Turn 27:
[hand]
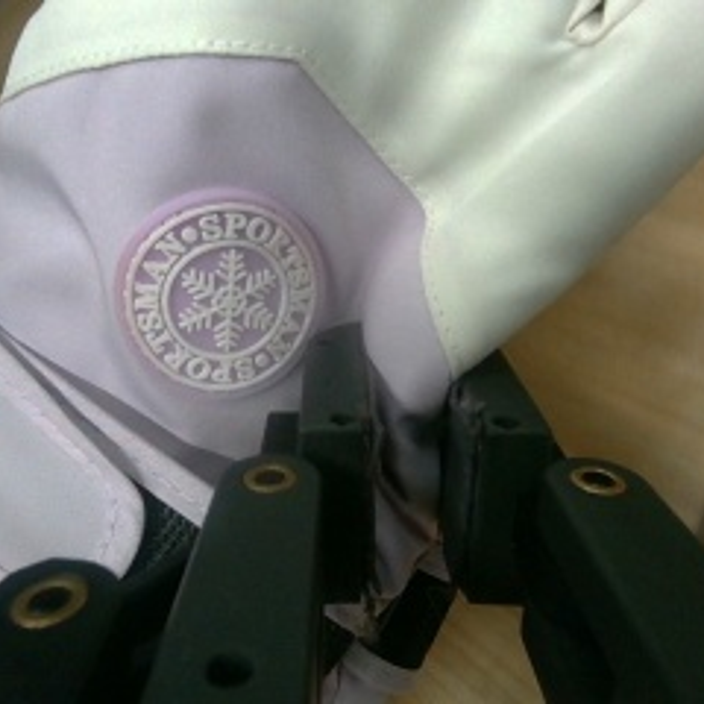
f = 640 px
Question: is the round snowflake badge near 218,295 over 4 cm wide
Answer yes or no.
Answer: no

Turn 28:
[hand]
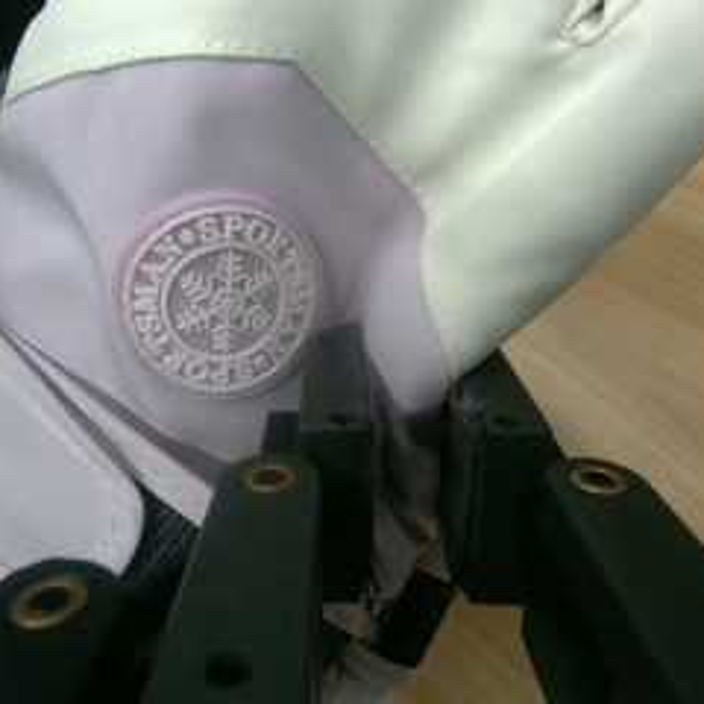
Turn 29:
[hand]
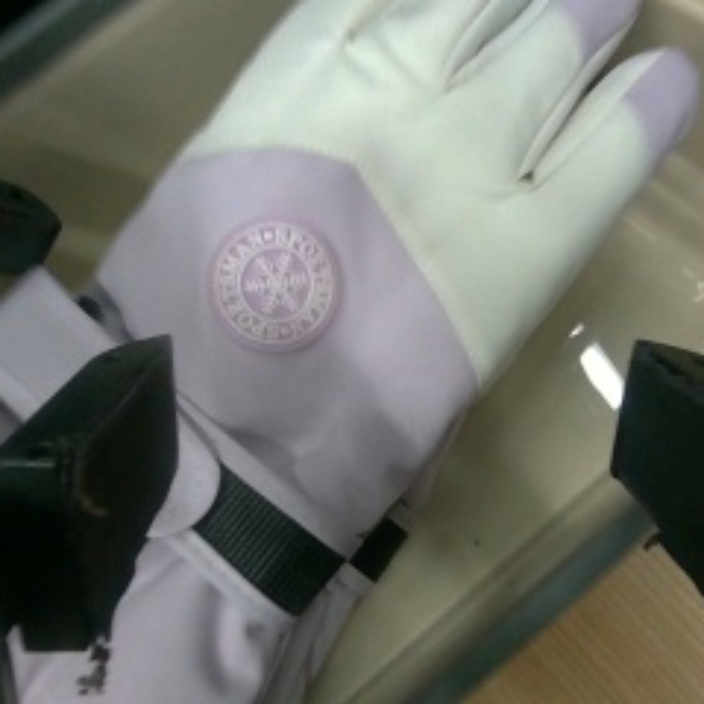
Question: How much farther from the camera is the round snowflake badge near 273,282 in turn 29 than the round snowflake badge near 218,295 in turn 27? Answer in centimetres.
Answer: 5.9 cm

